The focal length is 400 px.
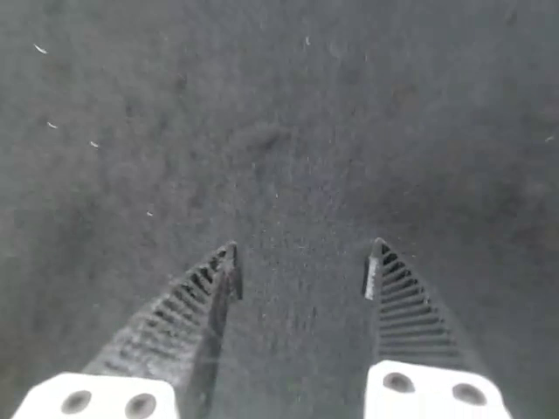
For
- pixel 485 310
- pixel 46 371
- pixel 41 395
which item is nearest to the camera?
pixel 41 395

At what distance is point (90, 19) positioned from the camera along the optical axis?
0.694ft

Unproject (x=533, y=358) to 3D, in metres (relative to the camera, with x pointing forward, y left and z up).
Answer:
(0.177, -0.116, -0.070)

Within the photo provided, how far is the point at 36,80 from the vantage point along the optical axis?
213 millimetres

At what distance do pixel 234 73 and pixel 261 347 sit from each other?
0.447 ft

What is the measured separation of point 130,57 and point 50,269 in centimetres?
11.8

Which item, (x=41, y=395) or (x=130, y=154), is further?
(x=130, y=154)

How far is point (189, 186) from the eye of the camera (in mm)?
200

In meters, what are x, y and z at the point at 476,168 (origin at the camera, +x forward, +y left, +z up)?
(0.186, -0.094, 0.016)

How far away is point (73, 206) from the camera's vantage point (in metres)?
0.206

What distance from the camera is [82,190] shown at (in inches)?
8.11

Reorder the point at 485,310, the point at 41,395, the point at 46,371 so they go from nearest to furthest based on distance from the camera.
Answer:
the point at 41,395, the point at 485,310, the point at 46,371

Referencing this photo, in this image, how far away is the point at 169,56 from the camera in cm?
20.5

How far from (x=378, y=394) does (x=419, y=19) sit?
0.180 m

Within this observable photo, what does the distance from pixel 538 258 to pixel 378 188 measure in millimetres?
77

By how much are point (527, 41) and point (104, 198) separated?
0.220m

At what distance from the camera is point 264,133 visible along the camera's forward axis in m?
0.198

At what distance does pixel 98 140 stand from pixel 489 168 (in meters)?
0.193

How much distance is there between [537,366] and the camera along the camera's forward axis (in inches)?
6.97

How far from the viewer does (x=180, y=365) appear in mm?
83

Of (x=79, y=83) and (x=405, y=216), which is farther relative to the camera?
(x=79, y=83)

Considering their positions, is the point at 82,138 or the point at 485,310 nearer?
the point at 485,310

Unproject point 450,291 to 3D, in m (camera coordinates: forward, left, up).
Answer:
(0.183, -0.081, -0.040)
